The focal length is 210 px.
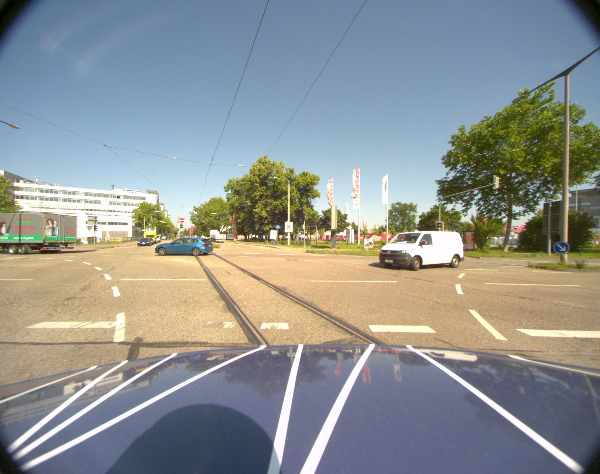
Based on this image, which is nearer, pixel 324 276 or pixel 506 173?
pixel 324 276

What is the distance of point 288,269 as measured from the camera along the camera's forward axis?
10688 millimetres

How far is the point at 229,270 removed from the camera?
33.4ft

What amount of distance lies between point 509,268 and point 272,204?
47245mm

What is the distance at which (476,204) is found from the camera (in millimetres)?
21785

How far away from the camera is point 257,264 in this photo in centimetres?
1229

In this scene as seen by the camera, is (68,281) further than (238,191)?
No

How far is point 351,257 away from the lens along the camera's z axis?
63.0 feet

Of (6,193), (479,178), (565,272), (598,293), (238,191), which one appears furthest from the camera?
(238,191)

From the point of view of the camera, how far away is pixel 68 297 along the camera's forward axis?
5823 millimetres

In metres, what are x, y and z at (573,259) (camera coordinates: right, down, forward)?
(22.43, 1.64, 17.37)

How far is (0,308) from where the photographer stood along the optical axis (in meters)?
4.94

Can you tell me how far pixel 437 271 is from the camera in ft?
37.2

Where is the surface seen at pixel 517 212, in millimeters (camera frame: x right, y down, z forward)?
(18623, -2306, 18167)

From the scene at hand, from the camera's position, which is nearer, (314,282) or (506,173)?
(314,282)

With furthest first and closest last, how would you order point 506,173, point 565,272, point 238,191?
point 238,191 → point 506,173 → point 565,272

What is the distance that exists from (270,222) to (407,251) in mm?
45677

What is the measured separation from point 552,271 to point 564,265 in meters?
7.65

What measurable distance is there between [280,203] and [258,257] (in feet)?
115

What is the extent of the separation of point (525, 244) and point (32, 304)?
4082 cm

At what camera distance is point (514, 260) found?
1735 centimetres

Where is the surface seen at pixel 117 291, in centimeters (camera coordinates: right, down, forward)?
(-555, 158, 636)

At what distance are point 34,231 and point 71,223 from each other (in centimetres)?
232
